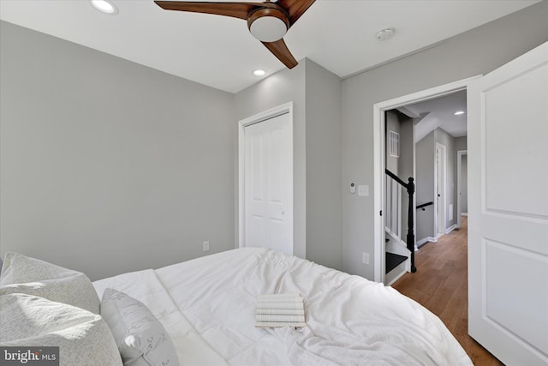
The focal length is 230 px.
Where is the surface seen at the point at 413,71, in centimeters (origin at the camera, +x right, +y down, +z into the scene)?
(135, -108, 220)

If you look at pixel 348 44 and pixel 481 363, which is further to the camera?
pixel 348 44

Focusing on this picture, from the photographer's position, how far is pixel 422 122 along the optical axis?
4.15m

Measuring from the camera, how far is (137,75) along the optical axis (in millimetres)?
2398

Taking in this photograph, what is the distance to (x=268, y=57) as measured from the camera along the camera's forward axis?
2.27 m

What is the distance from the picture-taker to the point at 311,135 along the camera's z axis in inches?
92.0

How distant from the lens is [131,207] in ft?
7.73

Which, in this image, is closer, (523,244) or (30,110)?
(523,244)

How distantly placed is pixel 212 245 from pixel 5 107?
2265 millimetres

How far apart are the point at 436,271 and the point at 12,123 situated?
15.9 ft

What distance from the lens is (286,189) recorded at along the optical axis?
8.25ft

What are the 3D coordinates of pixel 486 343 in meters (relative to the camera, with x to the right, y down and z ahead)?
(1.58, 1.19, 1.68)

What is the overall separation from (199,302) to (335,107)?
2.37 meters

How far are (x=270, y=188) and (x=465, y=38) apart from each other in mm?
2246

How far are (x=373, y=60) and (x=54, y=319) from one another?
2866 millimetres

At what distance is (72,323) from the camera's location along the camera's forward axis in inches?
23.6

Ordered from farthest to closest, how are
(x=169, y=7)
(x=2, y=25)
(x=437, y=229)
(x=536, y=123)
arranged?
(x=437, y=229) > (x=2, y=25) > (x=536, y=123) > (x=169, y=7)

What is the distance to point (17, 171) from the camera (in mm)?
1807

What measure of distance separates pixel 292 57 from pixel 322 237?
1.75 metres

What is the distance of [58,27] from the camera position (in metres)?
1.84

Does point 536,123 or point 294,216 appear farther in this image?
point 294,216

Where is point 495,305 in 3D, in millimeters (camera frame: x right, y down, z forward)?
(1594, 882, 1630)

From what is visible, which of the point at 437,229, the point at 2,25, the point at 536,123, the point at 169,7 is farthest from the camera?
the point at 437,229
